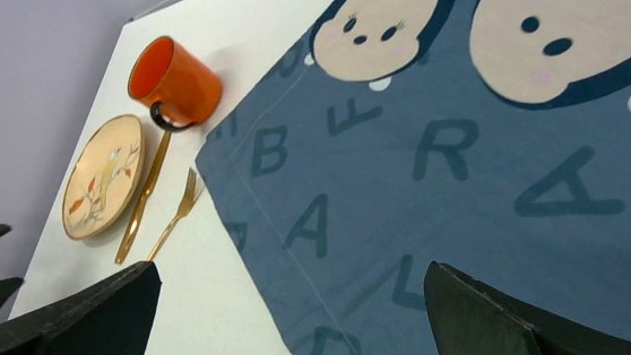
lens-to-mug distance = 52 centimeters.
